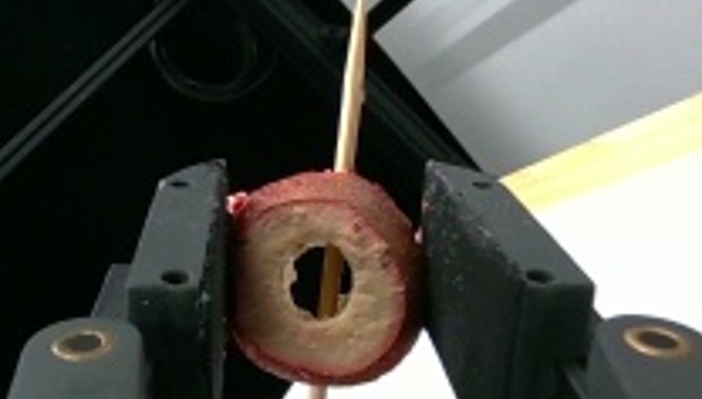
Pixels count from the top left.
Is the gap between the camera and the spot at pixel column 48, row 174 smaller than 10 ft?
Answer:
Yes
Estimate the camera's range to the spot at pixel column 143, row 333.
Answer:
0.2 ft
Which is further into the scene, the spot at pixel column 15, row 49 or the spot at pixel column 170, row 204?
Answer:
The spot at pixel column 15, row 49
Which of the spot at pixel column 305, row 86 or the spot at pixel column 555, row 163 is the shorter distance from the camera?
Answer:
The spot at pixel column 555, row 163
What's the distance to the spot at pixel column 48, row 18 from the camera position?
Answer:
4.4 ft
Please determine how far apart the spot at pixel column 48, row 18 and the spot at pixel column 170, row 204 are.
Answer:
4.7 ft
